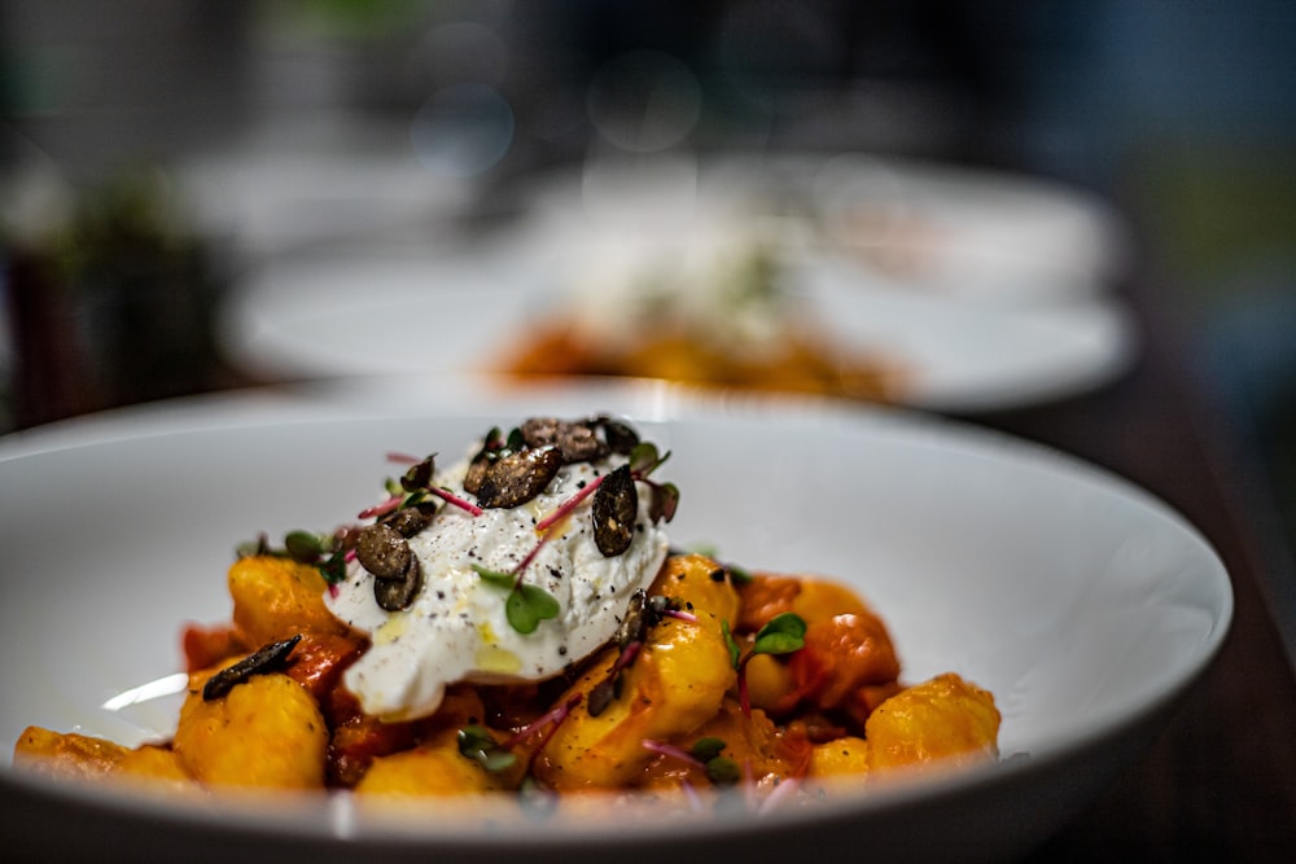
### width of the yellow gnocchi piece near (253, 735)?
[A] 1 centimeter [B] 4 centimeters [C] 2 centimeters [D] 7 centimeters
C

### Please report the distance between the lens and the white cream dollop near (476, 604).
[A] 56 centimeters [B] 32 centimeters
B

